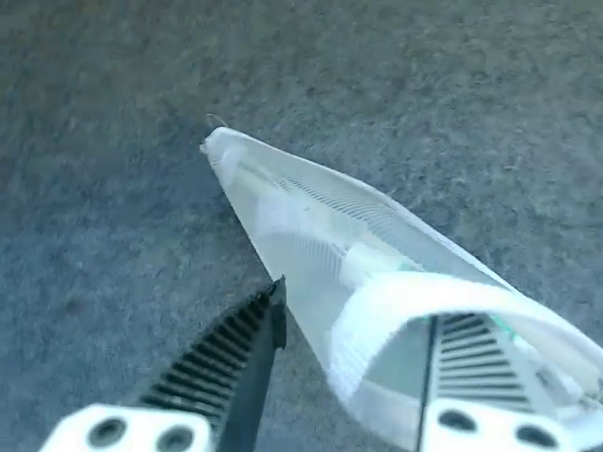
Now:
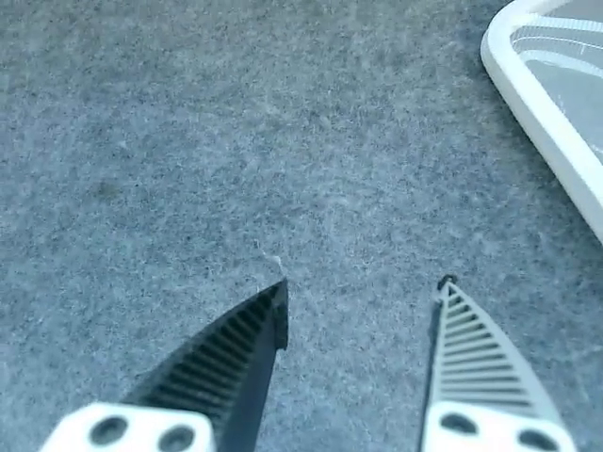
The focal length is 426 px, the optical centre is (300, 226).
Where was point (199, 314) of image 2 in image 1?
hidden
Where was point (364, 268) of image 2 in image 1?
hidden
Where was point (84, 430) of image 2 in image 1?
on the gripper
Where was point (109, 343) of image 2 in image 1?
hidden
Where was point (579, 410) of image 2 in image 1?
hidden
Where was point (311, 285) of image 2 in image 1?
hidden
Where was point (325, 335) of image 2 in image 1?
hidden
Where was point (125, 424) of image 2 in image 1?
on the gripper
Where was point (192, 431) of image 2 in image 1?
on the gripper
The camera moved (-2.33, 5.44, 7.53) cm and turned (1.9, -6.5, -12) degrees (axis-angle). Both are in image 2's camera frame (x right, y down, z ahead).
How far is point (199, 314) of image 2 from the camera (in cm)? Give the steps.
Match in image 1: hidden, so can't triangulate
Depth ≈ 21.7 cm
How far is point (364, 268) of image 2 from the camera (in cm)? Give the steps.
Match in image 1: hidden, so can't triangulate
Depth ≈ 20.7 cm
